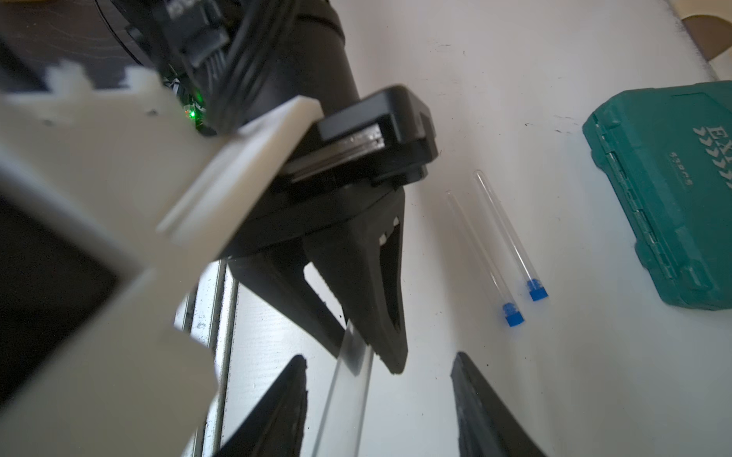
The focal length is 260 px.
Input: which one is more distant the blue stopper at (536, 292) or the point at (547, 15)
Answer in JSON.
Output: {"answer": "point at (547, 15)"}
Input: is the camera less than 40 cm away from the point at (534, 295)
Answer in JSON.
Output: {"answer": true}
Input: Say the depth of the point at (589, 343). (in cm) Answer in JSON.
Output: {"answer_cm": 27.4}
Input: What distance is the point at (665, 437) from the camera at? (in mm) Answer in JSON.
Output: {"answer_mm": 248}
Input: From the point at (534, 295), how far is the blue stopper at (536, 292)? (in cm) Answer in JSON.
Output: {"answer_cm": 0.3}
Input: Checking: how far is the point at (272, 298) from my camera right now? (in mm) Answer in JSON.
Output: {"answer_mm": 100}
